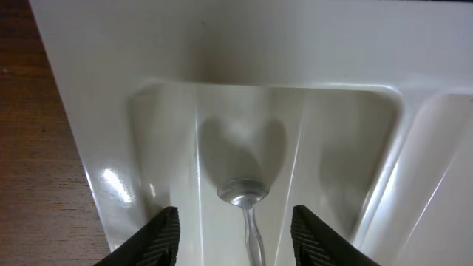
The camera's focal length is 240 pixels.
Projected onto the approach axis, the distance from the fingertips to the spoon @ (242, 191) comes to 3 centimetres.
